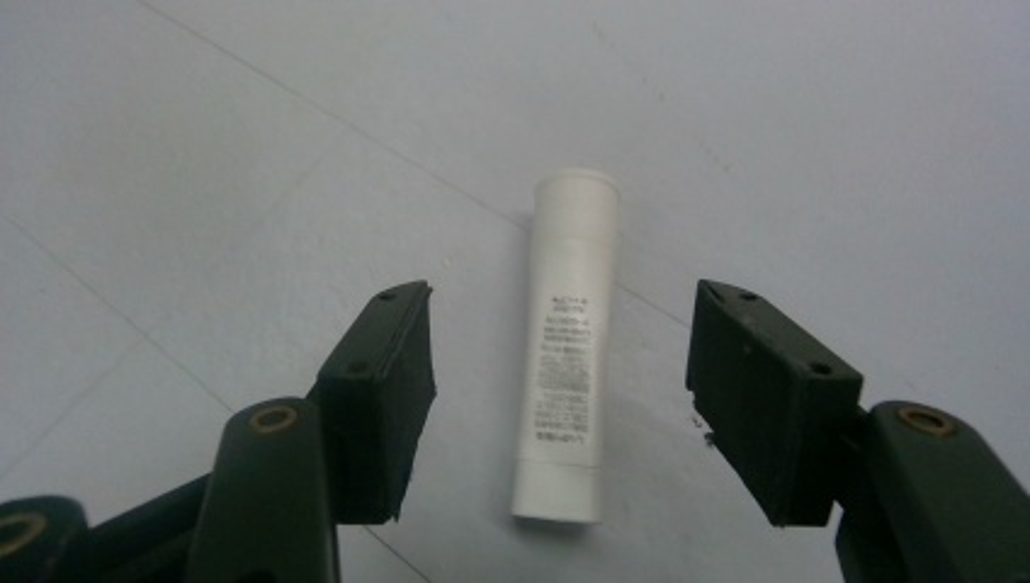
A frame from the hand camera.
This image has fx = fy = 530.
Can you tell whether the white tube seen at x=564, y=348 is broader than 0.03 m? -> no
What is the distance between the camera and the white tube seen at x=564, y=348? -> roughly 5.0 in
